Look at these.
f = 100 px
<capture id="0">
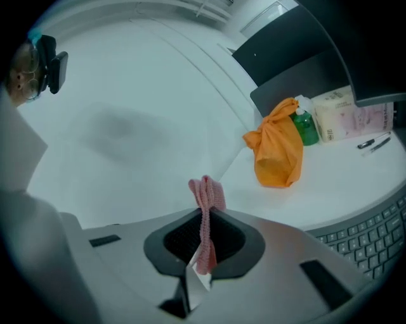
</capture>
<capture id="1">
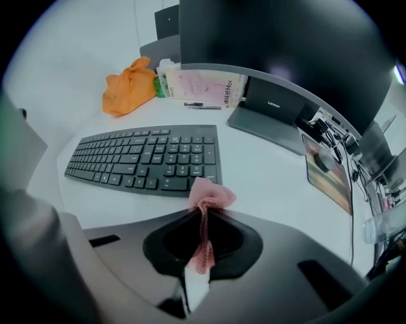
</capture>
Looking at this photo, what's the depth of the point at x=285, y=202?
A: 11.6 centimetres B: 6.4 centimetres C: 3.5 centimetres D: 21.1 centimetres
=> A: 11.6 centimetres
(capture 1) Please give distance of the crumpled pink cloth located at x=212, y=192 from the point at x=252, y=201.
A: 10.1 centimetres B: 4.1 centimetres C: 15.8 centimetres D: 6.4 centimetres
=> D: 6.4 centimetres
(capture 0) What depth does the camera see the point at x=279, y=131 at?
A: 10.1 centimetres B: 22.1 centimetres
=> B: 22.1 centimetres
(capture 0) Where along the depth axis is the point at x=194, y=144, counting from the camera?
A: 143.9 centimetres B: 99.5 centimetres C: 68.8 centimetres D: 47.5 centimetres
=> D: 47.5 centimetres
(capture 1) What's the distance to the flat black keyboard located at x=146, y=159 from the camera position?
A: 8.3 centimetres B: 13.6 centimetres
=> B: 13.6 centimetres
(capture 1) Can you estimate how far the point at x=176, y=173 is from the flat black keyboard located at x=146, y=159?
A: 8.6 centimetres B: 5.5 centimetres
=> B: 5.5 centimetres
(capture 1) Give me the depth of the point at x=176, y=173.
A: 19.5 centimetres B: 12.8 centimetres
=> B: 12.8 centimetres
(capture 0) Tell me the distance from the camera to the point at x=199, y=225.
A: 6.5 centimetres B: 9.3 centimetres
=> B: 9.3 centimetres
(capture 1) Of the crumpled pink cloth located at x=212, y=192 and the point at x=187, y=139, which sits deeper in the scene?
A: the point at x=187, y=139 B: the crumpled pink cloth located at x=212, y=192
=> A: the point at x=187, y=139
